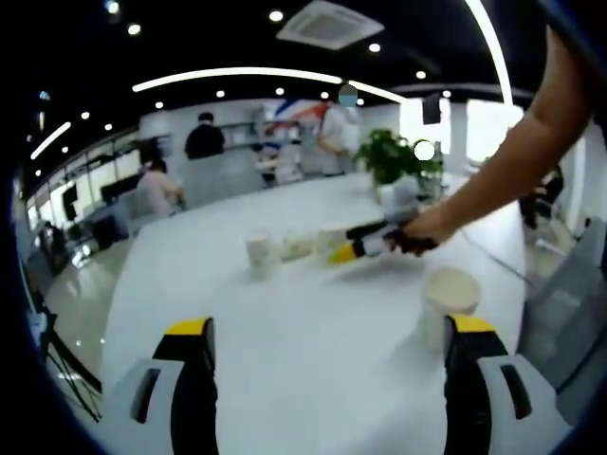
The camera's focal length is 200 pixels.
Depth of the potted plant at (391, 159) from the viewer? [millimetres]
around 706 millimetres
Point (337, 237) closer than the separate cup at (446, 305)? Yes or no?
no
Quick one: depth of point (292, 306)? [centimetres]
around 30.8 centimetres
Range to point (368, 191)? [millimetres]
around 961 millimetres
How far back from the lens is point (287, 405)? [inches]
around 6.2 inches
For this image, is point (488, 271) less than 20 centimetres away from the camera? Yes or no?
no
